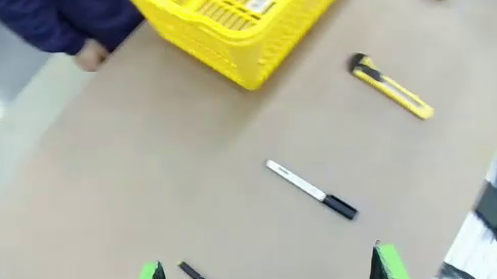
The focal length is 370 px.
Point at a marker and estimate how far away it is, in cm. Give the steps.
Location: (328, 199)
Endpoints: (266, 161), (356, 216)
Size in pixels = √((356 - 266)² + (216 - 161)²) = 105 px
Actual size ≈ 13.7 cm
Depth = focal length · actual size / size in pixels = 370 · 13.7 / 105 = 48.3 cm
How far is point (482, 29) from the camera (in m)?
0.532
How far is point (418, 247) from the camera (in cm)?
44.1
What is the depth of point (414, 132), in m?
0.489
